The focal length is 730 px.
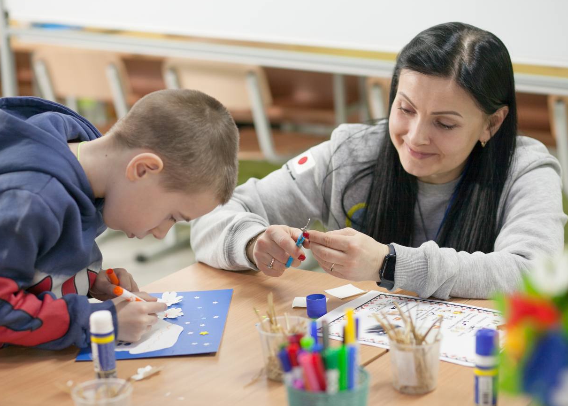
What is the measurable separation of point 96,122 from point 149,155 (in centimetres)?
389

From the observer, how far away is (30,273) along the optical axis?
119cm

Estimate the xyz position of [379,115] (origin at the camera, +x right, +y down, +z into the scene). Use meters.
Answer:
(0.40, -0.36, 3.04)

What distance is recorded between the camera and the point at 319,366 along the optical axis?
861 millimetres

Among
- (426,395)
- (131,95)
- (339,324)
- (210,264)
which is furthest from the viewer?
(131,95)

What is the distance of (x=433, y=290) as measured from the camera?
142cm

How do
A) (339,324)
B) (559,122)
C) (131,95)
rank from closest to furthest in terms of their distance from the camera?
(339,324), (559,122), (131,95)

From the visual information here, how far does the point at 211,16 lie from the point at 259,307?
6.83ft

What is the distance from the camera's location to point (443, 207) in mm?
1783

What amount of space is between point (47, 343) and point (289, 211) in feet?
2.61

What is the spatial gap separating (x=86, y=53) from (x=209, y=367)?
276 cm

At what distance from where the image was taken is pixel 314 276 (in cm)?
161

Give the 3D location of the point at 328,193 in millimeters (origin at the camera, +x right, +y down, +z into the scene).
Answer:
(114, -25, 1866)

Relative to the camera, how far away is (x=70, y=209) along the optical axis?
1.22 m

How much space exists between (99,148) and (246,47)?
2.01 metres

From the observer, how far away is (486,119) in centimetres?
165

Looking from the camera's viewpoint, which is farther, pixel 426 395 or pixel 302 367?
pixel 426 395

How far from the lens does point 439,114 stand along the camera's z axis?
1.60 meters

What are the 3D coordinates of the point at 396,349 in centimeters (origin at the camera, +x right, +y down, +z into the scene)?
(17, 22, 108)

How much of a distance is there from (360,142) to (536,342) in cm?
124

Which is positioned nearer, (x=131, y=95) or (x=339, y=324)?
(x=339, y=324)

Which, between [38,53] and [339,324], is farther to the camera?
[38,53]

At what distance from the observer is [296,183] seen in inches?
73.0
